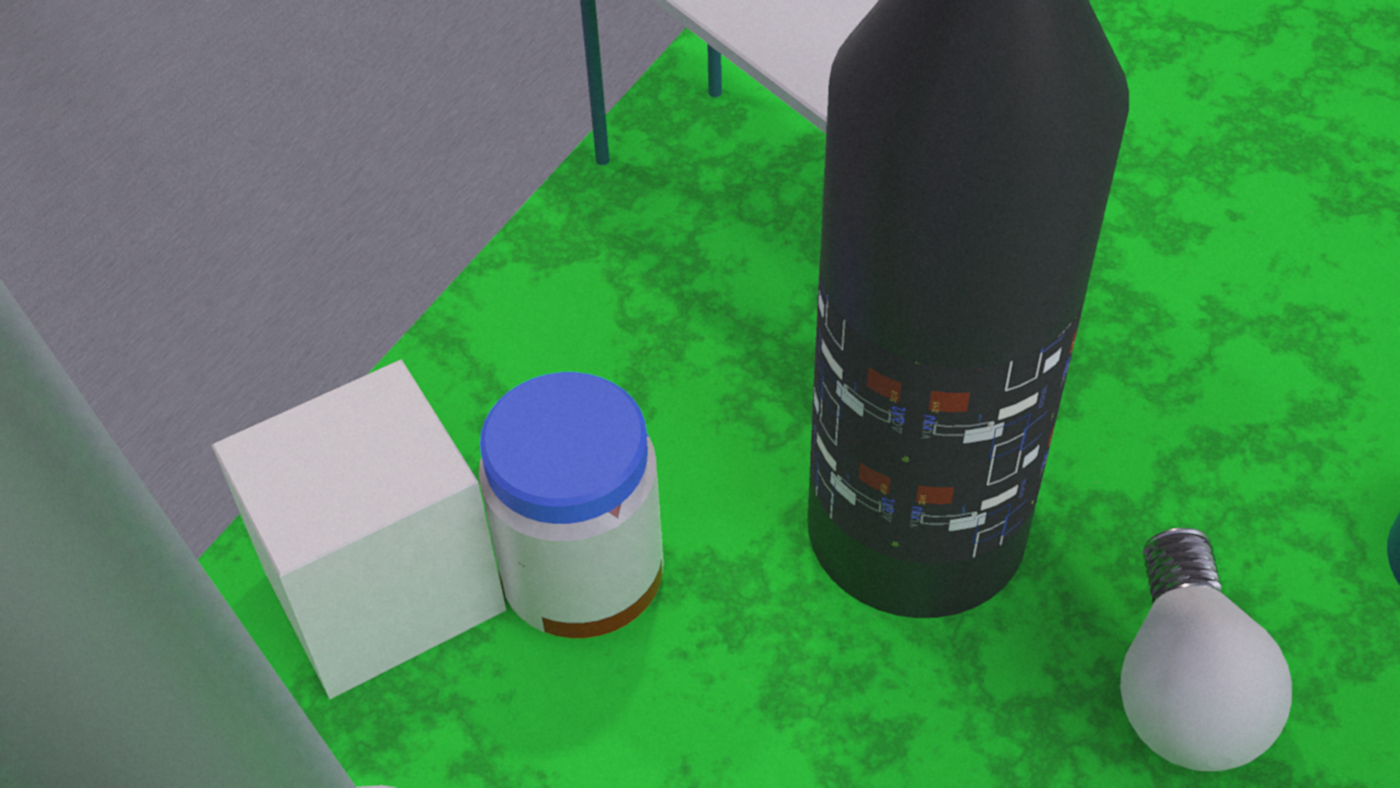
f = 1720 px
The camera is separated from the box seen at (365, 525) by 0.588 metres.
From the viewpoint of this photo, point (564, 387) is 0.616 metres away.
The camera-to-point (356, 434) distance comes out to 0.612 metres.
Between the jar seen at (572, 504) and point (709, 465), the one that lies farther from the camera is point (709, 465).
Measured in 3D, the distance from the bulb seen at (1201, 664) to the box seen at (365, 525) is 0.289 metres.
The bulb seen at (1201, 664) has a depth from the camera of 0.585 metres.
